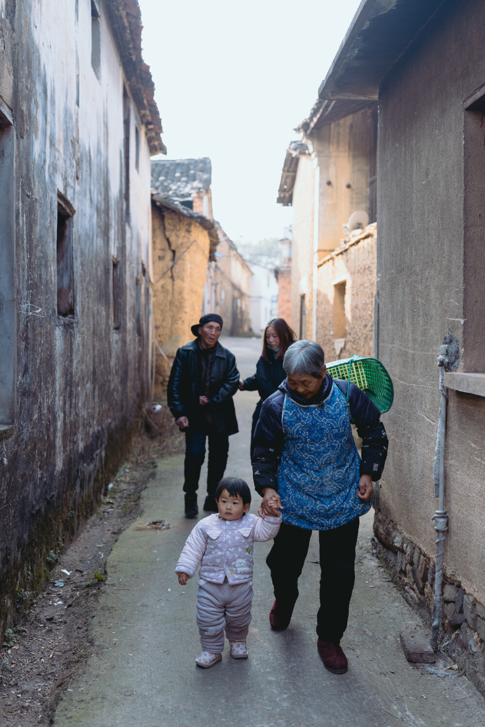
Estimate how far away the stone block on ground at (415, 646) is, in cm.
312.3
